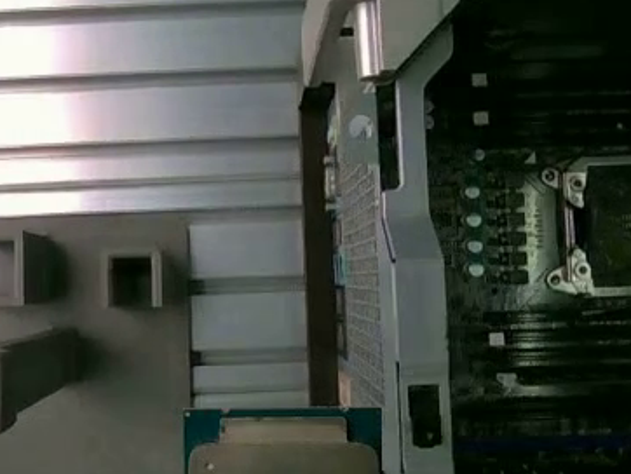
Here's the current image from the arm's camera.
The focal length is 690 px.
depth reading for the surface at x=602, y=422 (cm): 38
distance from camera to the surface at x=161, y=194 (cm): 39
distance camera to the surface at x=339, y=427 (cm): 16
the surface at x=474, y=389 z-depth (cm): 38
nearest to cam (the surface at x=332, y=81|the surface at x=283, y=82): surface at x=332, y=81
